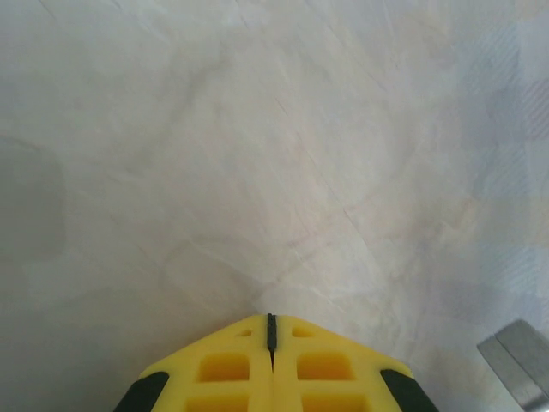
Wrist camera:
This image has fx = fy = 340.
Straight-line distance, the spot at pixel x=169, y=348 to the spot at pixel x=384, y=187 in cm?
About 10 cm.
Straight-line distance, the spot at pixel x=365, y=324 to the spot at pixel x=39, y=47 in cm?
About 13 cm.
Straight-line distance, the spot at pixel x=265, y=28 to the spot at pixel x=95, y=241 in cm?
About 7 cm.
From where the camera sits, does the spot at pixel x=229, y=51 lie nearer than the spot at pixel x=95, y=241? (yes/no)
No.
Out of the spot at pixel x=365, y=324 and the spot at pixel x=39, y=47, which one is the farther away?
The spot at pixel x=365, y=324.
